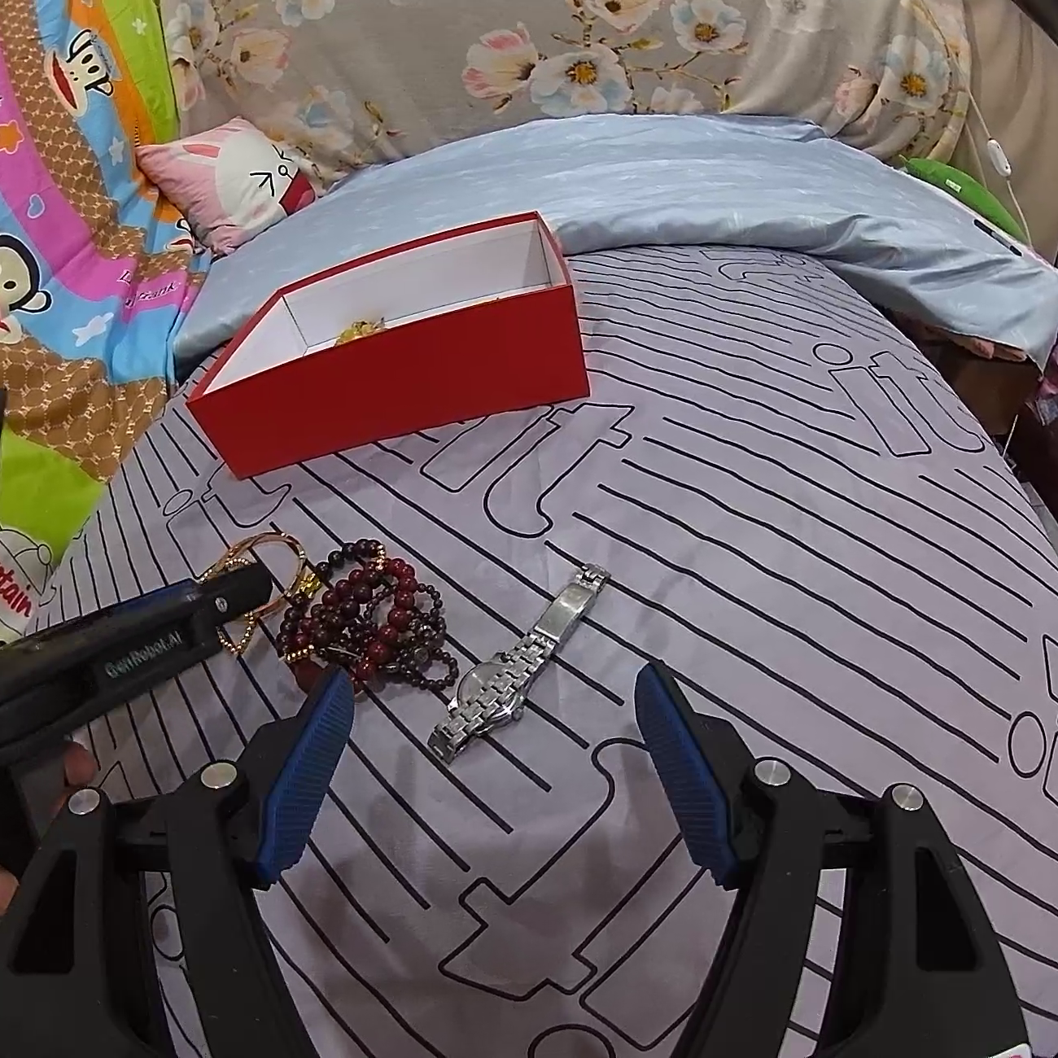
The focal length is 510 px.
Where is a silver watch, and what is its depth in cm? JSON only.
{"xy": [493, 688], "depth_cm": 16.9}
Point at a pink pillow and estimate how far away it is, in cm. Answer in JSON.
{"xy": [236, 181], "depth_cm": 73.1}
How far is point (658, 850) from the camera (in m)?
0.126
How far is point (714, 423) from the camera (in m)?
0.228
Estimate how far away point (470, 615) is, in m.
0.198
